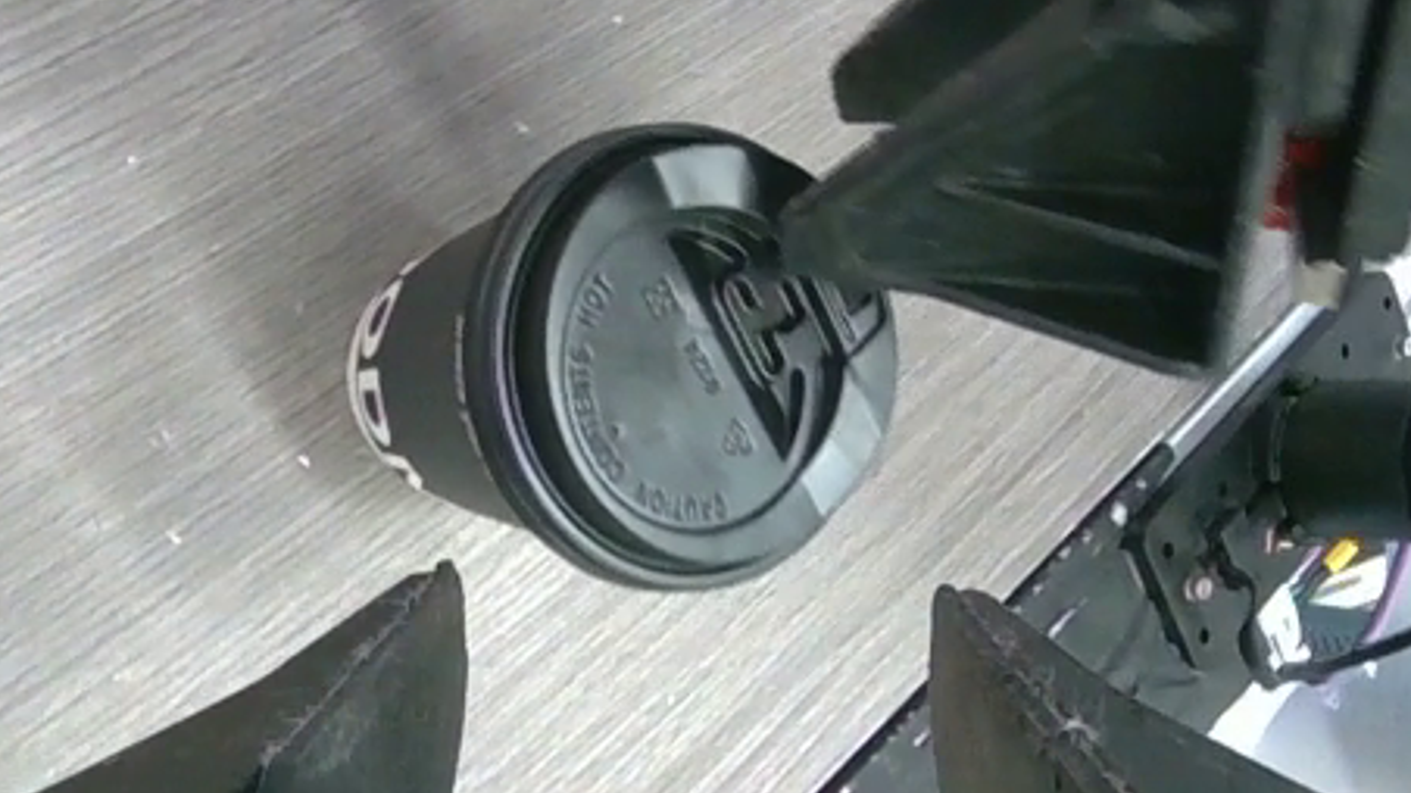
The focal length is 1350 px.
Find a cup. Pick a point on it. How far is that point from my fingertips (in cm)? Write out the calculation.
Where the fingertips would meet: pixel (691, 601), depth ≈ 14.9 cm
Cup: pixel (619, 385), depth ≈ 24.2 cm
Ahead = object depth - fingertip depth = 24.2 - 14.9 = 9.3 cm
Right of the fingertips ≈ -1.4 cm
Down from the fingertips ≈ -2.7 cm
Distance = sqrt(ahead^2 + right^2 + down^2) = sqrt(9.3^2 + (-1.4)^2 + (-2.7)^2) = 9.8 cm
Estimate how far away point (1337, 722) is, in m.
0.57
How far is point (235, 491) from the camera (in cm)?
31.5
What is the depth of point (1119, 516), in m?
0.49
